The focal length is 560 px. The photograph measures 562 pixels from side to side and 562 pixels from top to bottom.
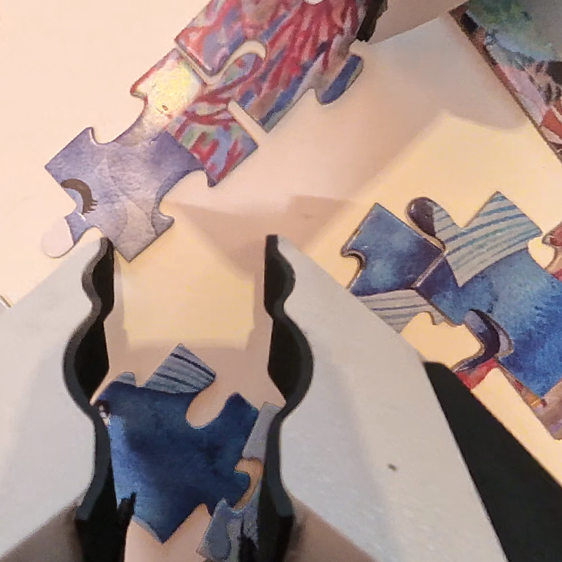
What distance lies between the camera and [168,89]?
15.0 centimetres

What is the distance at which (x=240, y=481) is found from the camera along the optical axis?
15.7 cm

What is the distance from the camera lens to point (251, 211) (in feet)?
0.509

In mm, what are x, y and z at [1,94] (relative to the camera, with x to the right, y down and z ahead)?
(-76, -50, 144)

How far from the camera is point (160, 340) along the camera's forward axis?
0.501 ft

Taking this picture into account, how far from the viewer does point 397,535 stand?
69mm

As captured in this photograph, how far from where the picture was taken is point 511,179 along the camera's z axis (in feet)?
0.547

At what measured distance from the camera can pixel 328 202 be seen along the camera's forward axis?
15.9 cm

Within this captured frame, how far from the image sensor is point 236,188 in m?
0.154

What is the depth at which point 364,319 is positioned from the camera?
0.107 meters

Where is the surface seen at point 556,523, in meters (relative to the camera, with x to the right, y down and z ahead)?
(0.032, 0.029, 0.073)
